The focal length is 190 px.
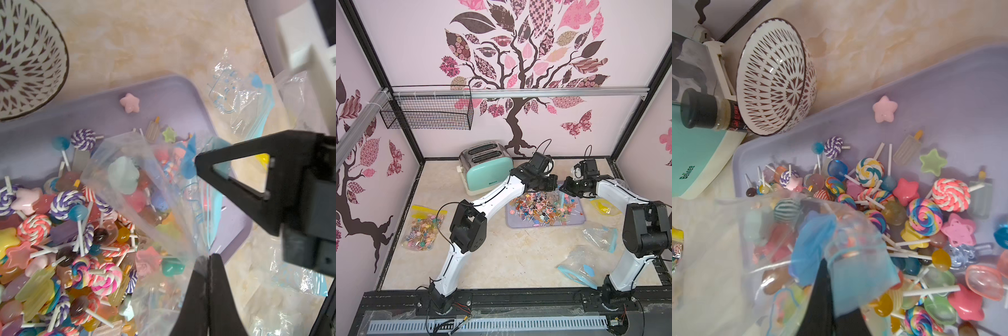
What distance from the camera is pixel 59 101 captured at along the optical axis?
0.232 meters

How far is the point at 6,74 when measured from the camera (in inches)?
8.20

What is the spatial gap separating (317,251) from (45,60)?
0.272 metres

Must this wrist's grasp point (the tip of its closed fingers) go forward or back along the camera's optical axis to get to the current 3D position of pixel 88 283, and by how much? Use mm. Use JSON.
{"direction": "forward", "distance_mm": 102}

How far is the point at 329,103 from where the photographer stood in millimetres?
95

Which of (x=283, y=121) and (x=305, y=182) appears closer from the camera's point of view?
(x=305, y=182)

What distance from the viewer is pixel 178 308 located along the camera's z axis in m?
0.154

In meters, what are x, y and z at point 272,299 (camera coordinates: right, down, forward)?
(0.187, 0.221, 0.313)

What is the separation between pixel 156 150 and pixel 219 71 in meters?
0.196

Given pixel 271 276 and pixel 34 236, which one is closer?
pixel 34 236

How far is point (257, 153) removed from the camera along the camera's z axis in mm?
124

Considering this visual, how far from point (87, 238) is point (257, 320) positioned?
0.298 metres

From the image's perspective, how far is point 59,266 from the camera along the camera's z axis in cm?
19.2

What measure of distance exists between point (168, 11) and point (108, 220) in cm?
31.2

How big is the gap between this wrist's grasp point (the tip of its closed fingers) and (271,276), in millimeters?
310

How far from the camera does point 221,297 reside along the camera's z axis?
0.066m

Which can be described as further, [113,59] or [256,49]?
[256,49]

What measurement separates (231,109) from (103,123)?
0.215 m

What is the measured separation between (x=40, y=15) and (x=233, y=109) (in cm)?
27.3

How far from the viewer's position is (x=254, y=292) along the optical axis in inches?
11.85

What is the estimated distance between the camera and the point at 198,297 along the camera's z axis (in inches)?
2.69

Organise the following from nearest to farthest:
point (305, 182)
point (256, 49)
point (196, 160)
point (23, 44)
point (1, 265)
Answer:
point (305, 182)
point (196, 160)
point (1, 265)
point (23, 44)
point (256, 49)

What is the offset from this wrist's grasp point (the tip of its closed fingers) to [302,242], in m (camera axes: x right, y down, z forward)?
(0.057, -0.007, 0.001)

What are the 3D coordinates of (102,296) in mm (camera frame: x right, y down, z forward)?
(-61, 118, 204)

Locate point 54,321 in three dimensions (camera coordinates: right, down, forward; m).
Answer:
(-0.092, 0.120, 0.184)

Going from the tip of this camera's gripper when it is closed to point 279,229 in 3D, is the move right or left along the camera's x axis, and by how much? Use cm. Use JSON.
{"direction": "right", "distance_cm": 5.4}

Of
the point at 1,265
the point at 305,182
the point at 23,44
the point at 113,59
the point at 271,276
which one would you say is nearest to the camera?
the point at 305,182
